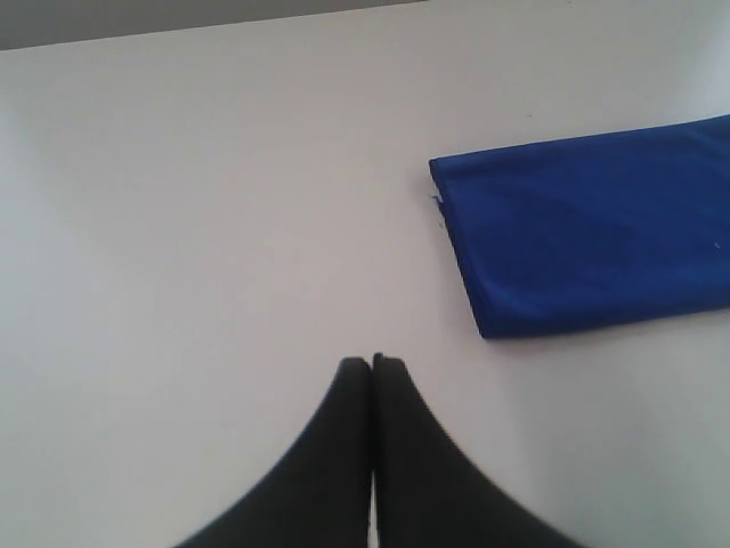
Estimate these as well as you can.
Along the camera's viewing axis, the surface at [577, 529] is 31.1 cm out.
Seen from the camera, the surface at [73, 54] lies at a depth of 65.0 cm.
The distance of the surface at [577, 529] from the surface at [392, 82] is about 43.9 cm.
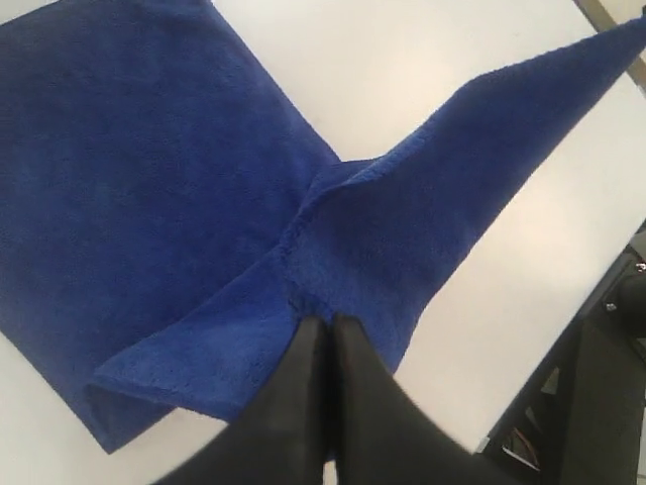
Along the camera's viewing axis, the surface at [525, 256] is 50.9 cm out.
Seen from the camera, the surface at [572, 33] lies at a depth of 63.9 cm.
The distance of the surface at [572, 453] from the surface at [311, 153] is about 42.0 cm.
